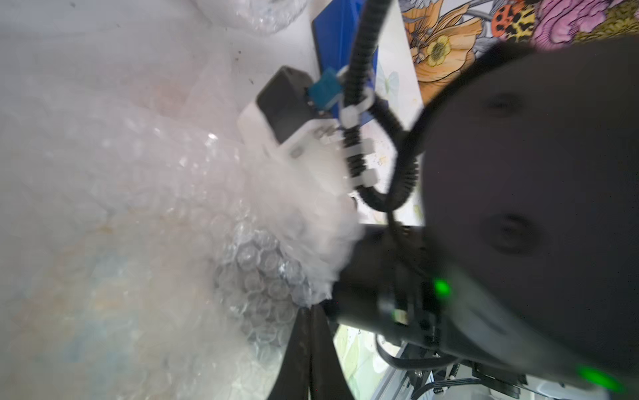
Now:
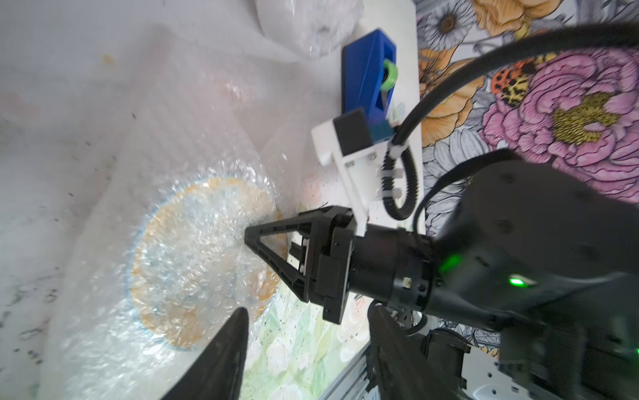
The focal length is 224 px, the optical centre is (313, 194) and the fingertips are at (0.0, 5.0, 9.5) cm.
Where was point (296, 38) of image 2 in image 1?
[234, 6]
